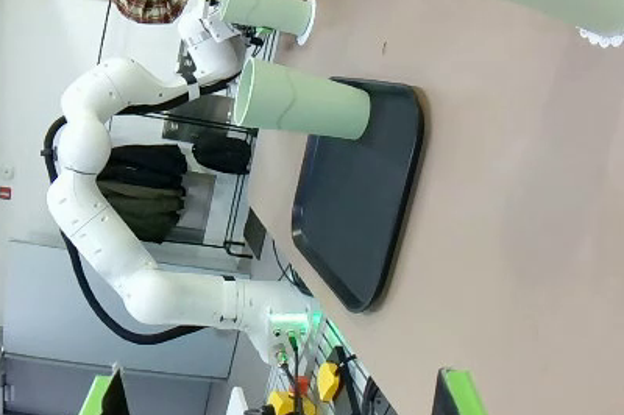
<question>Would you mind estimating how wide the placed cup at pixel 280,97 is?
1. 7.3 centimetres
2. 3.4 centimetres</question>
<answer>1</answer>
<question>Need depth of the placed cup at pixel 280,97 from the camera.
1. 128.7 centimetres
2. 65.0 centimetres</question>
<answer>2</answer>
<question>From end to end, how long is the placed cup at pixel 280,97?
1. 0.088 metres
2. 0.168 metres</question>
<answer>2</answer>
